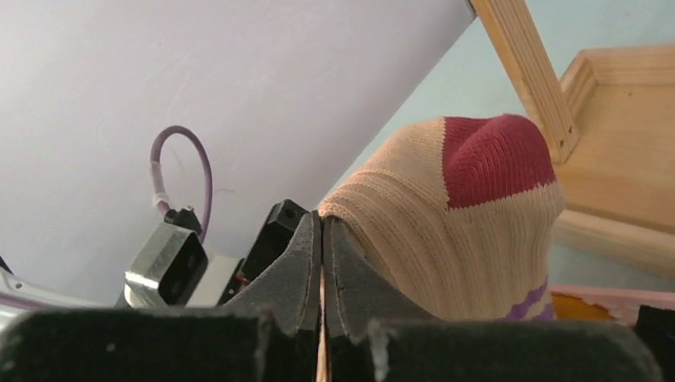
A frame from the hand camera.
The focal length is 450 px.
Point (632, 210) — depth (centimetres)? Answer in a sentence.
The z-distance from the camera to point (632, 210) is 44 cm.
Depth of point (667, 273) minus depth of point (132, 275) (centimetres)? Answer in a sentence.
Relative to point (132, 275), point (667, 273) is further back by 14 cm.
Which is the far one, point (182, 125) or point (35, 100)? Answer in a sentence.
Of point (182, 125) and point (35, 100), the more remote from the camera is point (182, 125).
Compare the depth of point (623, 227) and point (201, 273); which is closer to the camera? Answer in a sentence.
Point (623, 227) and point (201, 273) differ in depth, and the closer of them is point (201, 273).
